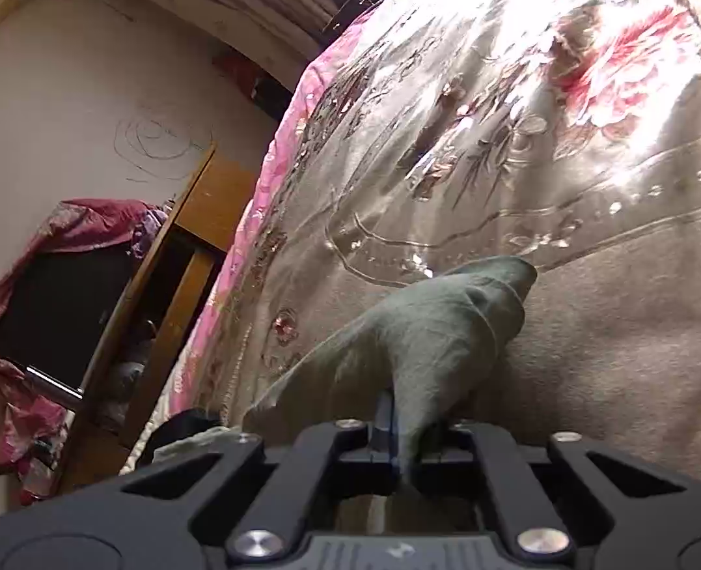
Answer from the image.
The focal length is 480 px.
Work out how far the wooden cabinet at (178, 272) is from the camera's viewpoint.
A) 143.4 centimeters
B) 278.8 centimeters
A)
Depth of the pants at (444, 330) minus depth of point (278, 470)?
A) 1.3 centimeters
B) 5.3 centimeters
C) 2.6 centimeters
B)
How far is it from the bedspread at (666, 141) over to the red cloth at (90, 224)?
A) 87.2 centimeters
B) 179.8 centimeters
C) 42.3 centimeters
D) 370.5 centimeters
B)
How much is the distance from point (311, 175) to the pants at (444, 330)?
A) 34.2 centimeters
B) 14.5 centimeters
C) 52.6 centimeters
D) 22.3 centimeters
C)
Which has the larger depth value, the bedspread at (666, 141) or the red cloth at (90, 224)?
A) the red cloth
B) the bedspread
A)
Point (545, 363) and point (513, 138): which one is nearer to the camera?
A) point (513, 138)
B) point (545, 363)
B)
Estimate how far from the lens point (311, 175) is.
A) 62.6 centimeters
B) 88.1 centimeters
A)
